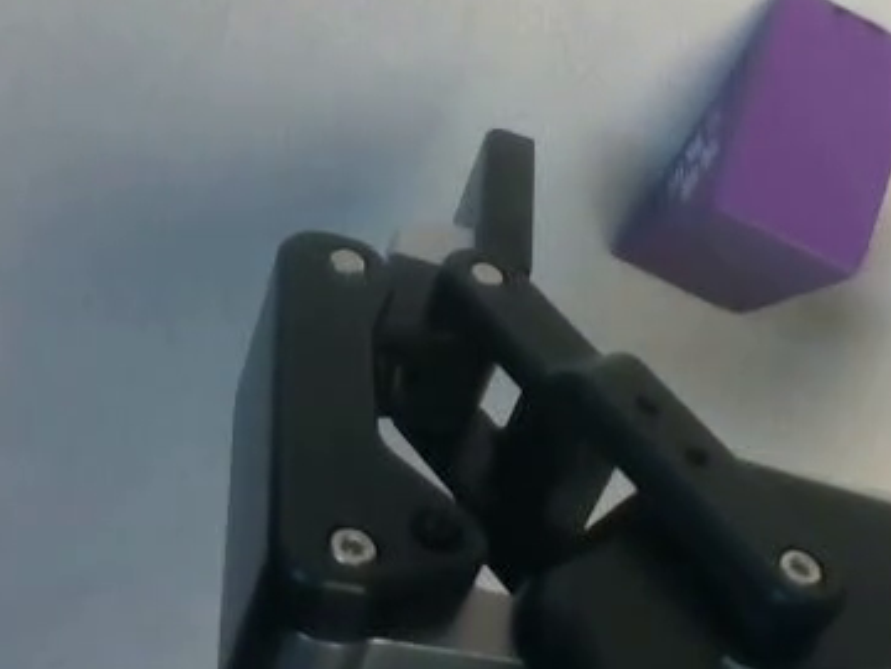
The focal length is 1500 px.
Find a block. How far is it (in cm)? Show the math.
Pixel: (773, 149)
Endpoints: (705, 297), (879, 26)
Size in the image = √((879 − 705)² + (297 − 26)²) = 322 px
Physical size ≈ 5.6 cm
Depth = focal length × physical size / size in the image = 1500 × 5.6 / 322 = 26.1 cm
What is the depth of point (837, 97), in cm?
24.3
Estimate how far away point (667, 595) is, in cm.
14.3
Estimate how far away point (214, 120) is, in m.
0.262
